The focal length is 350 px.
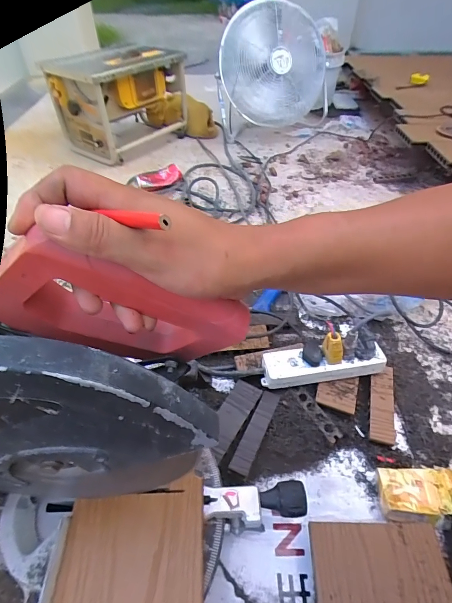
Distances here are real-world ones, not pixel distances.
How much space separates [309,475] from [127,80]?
113.9 centimetres

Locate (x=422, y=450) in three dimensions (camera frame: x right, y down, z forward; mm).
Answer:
(294, 223, 525)

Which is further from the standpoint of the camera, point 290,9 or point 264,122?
point 264,122

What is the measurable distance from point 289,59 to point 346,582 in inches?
52.26

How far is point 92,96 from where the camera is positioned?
3.307ft

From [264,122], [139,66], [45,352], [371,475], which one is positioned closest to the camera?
[45,352]

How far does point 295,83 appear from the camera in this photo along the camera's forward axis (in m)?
1.201

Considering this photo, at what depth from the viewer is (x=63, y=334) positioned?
0.286 meters

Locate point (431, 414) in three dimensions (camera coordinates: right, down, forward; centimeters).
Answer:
(33.2, 18.3, 56.6)

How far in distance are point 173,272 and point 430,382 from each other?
22.68 inches

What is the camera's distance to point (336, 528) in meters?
0.409

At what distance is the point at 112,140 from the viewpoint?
1.092 meters

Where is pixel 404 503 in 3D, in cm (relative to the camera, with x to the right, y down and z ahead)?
(22.9, 25.9, 45.0)

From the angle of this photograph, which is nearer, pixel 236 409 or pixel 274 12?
pixel 236 409

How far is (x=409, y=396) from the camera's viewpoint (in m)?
0.586

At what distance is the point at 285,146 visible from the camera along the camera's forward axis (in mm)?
1274

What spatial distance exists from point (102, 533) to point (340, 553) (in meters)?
0.262

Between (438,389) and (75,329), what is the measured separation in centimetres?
59.2

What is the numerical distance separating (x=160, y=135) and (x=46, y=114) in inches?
21.36

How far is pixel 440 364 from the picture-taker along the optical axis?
0.632 meters

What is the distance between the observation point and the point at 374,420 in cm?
53.1

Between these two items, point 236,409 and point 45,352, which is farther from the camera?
point 236,409

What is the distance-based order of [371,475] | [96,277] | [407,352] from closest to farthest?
[96,277] < [371,475] < [407,352]
